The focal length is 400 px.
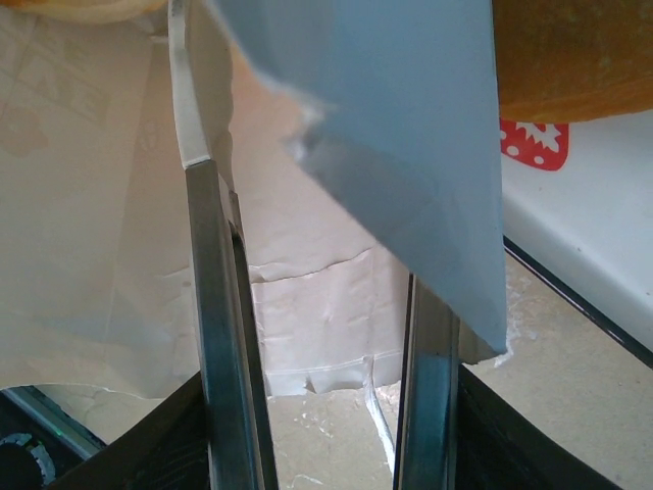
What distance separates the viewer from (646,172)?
0.198 meters

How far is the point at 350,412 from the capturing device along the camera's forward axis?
0.271m

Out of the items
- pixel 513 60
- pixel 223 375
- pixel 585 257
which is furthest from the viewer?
pixel 585 257

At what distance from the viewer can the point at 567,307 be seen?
0.220m

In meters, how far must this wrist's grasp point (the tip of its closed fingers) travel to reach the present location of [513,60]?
0.145

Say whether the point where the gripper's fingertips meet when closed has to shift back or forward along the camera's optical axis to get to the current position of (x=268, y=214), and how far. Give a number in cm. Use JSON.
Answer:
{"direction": "forward", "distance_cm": 15.7}

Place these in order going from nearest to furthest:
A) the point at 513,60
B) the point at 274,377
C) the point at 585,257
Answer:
the point at 513,60
the point at 585,257
the point at 274,377

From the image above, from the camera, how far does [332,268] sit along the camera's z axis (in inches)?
9.87

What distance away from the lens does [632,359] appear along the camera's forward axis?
8.41 inches

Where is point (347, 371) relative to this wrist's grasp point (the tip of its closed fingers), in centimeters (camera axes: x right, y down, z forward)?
(1.2, 5.2, 16.7)

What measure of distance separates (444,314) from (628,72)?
14.4 centimetres

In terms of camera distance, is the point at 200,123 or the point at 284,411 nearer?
the point at 200,123

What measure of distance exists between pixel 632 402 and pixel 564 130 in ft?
0.501

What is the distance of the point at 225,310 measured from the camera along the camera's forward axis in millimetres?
80

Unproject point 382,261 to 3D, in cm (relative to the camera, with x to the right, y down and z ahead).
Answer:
(3.4, 1.2, 24.3)

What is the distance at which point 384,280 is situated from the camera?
245 mm

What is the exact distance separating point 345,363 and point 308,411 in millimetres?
51

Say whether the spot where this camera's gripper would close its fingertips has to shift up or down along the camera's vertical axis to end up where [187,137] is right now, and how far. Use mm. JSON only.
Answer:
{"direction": "up", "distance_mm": 57}

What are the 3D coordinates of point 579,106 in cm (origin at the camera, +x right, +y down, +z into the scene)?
(10.6, -5.7, 16.7)

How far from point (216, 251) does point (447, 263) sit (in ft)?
0.158

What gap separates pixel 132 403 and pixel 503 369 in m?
0.292

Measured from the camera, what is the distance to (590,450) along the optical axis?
227mm

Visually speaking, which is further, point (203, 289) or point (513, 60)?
point (513, 60)

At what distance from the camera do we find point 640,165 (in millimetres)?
198

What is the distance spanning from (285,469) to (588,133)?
29.2cm

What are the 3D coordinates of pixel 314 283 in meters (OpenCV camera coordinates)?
(-0.007, 0.026, 0.254)

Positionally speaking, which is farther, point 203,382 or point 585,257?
point 585,257
